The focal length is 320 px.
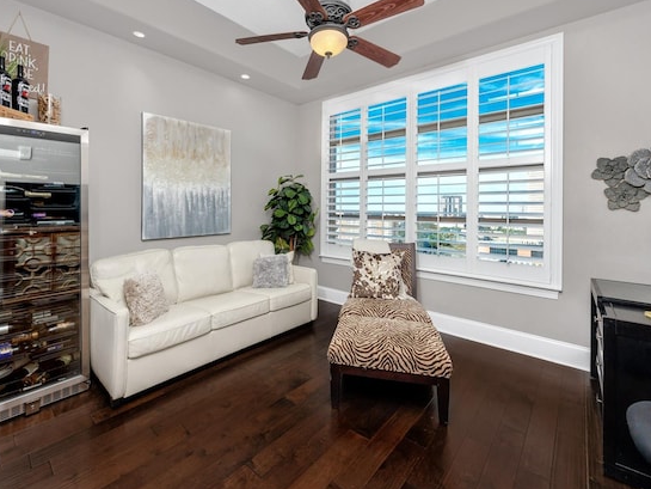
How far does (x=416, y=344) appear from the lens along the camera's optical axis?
2258 millimetres

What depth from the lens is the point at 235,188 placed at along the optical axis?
4.20m

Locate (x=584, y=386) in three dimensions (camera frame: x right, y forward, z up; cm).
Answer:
(206, 268, -114)

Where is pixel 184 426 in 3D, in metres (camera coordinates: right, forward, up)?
(-0.92, 2.05, -1.18)

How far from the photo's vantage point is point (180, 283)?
3144mm

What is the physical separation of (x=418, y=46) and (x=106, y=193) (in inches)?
136

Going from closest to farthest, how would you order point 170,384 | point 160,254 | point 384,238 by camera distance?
1. point 170,384
2. point 160,254
3. point 384,238

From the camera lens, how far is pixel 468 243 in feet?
11.5

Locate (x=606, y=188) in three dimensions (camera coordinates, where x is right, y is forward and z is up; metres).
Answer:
(2.38, 2.85, 0.48)

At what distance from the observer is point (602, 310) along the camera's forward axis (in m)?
2.15

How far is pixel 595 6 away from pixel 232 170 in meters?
3.82

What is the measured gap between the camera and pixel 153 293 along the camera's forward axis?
8.41 feet

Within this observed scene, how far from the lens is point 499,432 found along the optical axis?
2.10 meters

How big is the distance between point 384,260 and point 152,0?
10.7ft

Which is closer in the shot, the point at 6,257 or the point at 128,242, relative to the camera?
the point at 6,257

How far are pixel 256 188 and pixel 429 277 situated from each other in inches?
102

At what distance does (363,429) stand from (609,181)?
2.86 metres

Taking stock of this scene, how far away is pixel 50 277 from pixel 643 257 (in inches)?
183

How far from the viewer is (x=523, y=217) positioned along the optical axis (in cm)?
316

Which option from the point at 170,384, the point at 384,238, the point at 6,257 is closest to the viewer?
the point at 6,257

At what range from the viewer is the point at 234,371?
2790 mm

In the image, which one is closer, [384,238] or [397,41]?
[397,41]

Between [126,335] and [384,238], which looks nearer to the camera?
[126,335]
